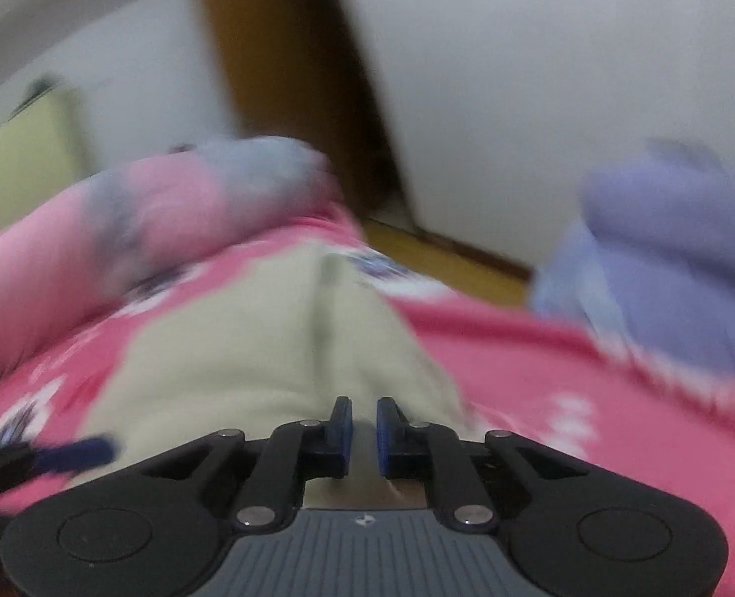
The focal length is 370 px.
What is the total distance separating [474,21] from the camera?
837 millimetres

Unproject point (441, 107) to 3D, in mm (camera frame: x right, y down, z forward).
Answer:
(267, -703, 1225)

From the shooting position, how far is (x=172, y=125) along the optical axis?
207.1 centimetres

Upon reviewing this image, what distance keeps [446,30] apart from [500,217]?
26.59 inches

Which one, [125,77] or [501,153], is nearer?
[501,153]

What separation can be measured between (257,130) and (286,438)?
7.347 ft

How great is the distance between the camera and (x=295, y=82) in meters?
2.09

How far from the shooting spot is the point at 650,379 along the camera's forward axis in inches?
5.32

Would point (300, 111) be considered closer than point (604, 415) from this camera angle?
No

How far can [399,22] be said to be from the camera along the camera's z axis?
1.17 m

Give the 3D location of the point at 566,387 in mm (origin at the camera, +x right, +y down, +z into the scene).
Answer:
(93, 41, 153)

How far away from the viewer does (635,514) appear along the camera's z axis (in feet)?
0.14

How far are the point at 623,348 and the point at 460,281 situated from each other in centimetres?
125.2

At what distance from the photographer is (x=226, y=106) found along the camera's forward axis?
2.12 meters

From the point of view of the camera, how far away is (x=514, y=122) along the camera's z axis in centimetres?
92.4

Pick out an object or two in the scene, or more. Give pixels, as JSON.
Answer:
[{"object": "cream garment", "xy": [268, 356]}]

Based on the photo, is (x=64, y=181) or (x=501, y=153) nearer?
(x=501, y=153)

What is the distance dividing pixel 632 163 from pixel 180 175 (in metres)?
0.83
